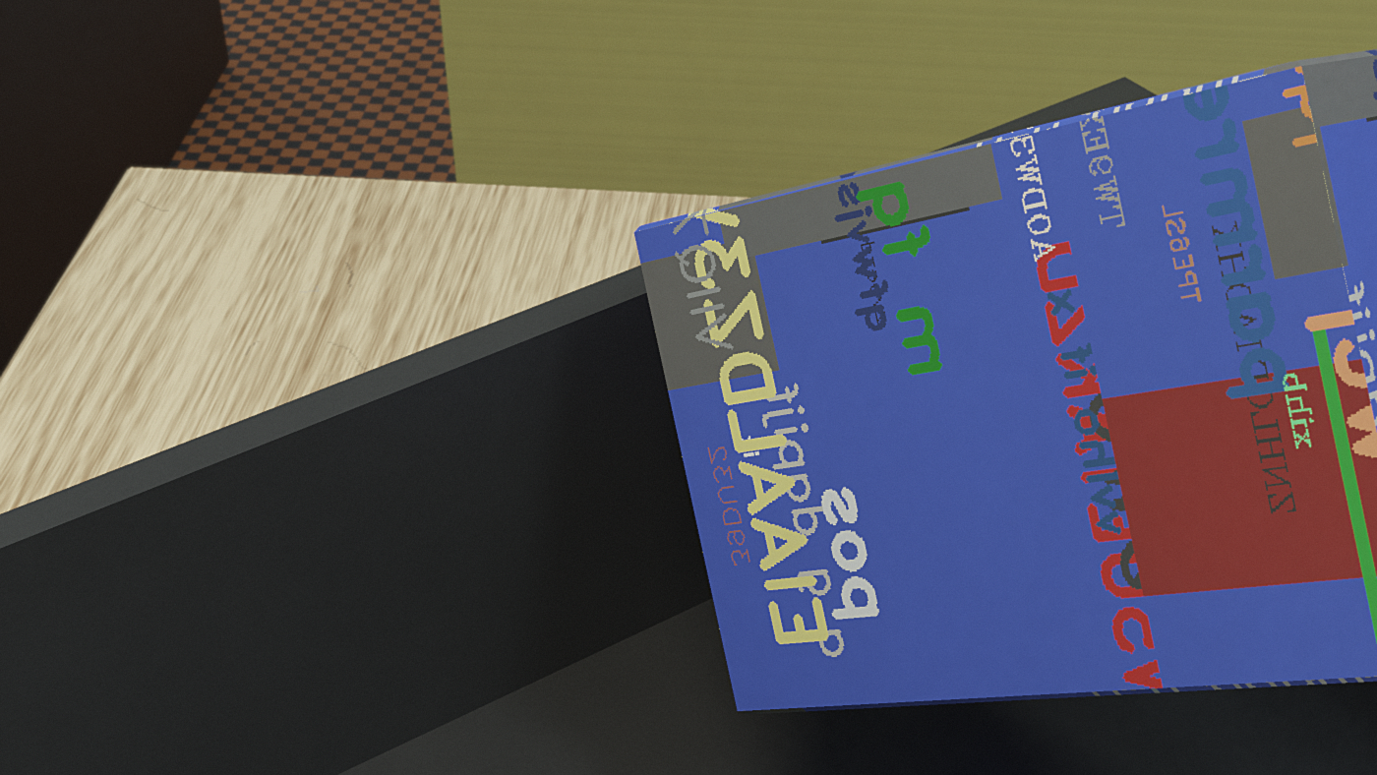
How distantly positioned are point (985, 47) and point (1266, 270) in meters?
0.632

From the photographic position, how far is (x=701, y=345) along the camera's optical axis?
351 mm

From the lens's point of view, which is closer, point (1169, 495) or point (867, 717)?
point (1169, 495)

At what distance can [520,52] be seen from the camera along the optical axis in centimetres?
93.5

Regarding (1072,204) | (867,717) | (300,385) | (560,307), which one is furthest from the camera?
(300,385)

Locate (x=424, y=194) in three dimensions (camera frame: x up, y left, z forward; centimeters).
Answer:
(4.5, 6.2, 55.1)

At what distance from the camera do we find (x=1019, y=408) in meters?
0.316

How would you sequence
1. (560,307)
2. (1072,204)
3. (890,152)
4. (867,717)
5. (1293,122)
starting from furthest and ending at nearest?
(890,152) > (867,717) > (560,307) > (1072,204) > (1293,122)

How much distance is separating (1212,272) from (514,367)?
0.405 ft

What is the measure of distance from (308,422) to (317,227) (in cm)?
19.1

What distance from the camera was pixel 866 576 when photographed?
0.338 m

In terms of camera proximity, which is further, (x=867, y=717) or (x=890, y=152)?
(x=890, y=152)

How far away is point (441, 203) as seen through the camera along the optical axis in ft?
1.798

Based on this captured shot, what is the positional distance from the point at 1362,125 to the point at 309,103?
7.240ft

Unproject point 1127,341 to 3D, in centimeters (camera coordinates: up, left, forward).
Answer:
(0.6, -5.6, 30.3)

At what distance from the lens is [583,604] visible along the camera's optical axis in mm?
411

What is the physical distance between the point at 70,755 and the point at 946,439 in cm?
14.4

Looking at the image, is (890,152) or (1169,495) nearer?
(1169,495)

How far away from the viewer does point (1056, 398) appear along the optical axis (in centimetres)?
31.1

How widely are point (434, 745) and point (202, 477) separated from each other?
7.7 centimetres

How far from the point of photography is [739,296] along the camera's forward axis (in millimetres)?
345

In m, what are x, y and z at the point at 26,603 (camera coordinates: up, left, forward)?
(-0.031, 0.096, 0.342)

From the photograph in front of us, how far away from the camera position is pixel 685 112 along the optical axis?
94.2 cm
